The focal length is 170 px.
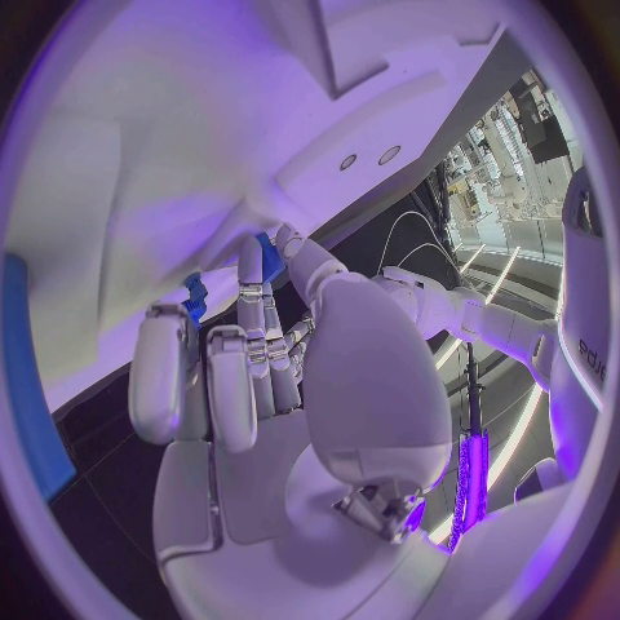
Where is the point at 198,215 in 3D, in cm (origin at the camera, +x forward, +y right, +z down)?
(7.0, -5.1, -3.7)

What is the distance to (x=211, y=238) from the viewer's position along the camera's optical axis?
3.72 inches

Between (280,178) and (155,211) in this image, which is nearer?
(155,211)

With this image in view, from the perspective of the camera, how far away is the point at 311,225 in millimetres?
196

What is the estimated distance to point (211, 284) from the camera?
0.16 metres

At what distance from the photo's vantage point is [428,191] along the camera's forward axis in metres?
0.54

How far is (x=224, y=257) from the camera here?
0.11 metres

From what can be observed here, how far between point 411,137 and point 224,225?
6.08 inches

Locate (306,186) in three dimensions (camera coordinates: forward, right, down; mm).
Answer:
(98, 2, -61)

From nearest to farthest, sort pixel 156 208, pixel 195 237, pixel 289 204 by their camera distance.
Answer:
1. pixel 156 208
2. pixel 195 237
3. pixel 289 204

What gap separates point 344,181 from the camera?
123mm

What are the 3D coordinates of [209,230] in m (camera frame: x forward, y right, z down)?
(0.087, -0.054, -0.036)

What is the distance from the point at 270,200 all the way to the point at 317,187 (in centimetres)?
3.2

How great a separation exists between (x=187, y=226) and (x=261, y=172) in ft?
0.14

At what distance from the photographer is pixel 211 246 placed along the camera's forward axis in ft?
0.32

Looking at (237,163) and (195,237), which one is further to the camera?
(195,237)

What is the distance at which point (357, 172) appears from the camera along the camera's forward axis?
117 millimetres

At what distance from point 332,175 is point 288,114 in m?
0.06

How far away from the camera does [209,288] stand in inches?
6.60

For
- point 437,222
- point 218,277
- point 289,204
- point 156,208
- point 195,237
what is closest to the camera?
point 156,208

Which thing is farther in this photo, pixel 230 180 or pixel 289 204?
pixel 289 204

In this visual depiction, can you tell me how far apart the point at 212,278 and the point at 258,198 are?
0.282 feet

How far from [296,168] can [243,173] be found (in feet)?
0.10
